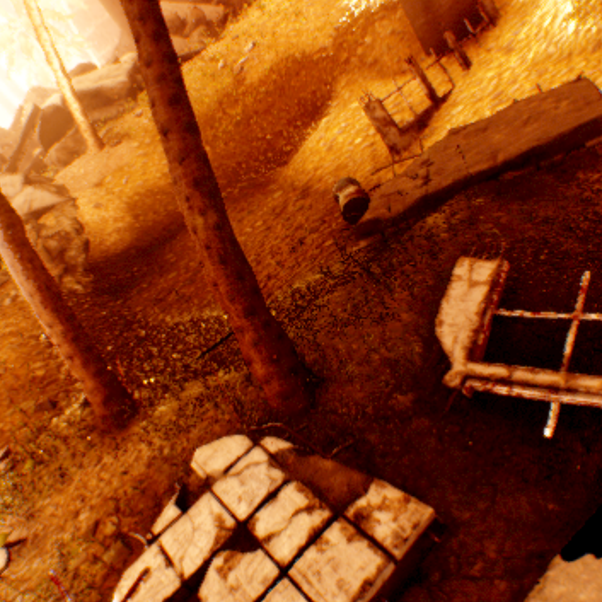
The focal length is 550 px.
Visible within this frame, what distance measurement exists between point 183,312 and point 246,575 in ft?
24.3

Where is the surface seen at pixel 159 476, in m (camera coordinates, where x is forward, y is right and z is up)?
(5.67, -1.46, -1.79)

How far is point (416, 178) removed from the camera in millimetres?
8348

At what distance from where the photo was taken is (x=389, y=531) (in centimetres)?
382

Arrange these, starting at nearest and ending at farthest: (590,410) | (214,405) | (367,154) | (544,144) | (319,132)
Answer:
1. (590,410)
2. (214,405)
3. (544,144)
4. (367,154)
5. (319,132)

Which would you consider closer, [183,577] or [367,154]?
[183,577]

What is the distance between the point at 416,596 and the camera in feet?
13.0

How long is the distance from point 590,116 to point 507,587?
5610 mm

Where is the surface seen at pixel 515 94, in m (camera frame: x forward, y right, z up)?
(10.51, 4.16, 4.03)

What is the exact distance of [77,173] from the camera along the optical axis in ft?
57.1

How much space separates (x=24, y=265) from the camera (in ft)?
21.7

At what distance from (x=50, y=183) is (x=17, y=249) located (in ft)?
39.7

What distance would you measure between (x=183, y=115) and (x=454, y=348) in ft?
10.8

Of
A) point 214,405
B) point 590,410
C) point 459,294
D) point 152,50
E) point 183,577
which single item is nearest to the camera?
point 183,577

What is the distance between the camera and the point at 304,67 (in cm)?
1739

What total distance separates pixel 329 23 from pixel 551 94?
37.2ft

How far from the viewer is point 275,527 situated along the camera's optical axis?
4.16m

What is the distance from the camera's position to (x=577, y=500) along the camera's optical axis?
406 centimetres

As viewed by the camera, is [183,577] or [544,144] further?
[544,144]

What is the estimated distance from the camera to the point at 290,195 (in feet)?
43.9

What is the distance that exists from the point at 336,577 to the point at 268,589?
1.67 feet

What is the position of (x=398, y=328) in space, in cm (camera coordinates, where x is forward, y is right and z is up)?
(588, 103, -28)

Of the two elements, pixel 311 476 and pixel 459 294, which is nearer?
pixel 311 476
